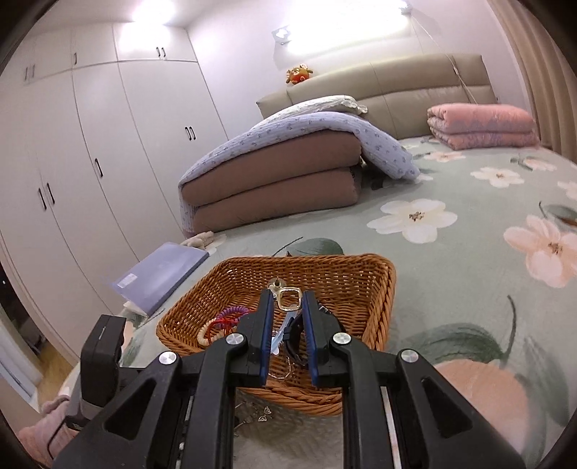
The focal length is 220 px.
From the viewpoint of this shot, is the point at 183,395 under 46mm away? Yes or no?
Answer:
no
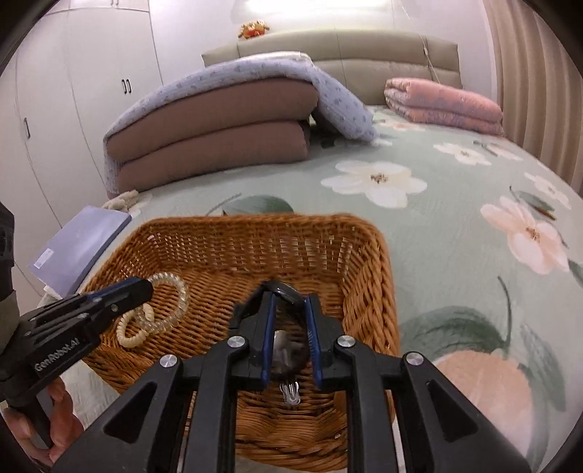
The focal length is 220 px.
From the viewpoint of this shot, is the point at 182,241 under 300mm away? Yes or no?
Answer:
yes
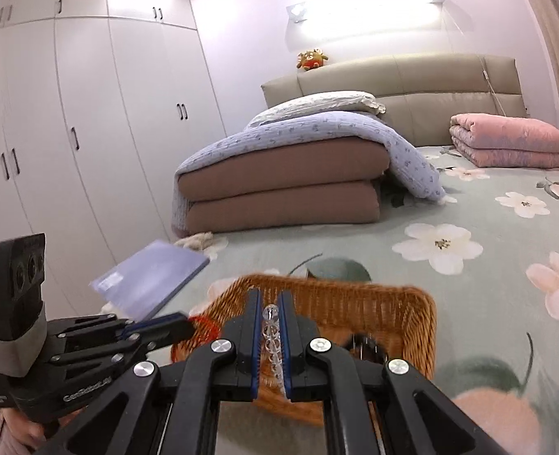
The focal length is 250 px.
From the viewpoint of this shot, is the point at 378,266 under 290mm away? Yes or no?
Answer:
no
